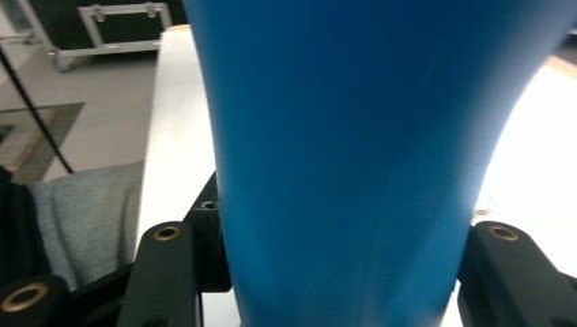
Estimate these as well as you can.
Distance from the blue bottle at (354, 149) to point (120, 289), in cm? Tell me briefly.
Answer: 6.5 centimeters
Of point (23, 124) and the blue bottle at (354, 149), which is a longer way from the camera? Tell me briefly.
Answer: Point (23, 124) is the more distant one.
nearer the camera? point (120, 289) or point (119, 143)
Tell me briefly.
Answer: Point (120, 289), by the look of it.
